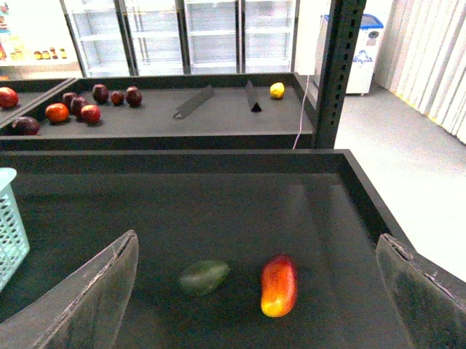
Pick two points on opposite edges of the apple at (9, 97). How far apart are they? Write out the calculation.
Physical span ≈ 9.5 cm
Opposite edges: (9, 88), (9, 107)
Apparent span = 107 − 88 = 19 px
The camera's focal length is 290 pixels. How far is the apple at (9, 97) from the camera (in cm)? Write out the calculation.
Depth = focal length × physical span / apparent span = 290 × 9.5 / 19 = 145.0 cm
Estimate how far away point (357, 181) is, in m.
0.745
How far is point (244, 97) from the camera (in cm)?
143.8
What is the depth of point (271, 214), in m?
0.725
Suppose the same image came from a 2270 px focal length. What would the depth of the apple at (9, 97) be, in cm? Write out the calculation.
Depth = focal length × physical span / apparent span = 2270 × 9.5 / 19 = 1135.0 cm
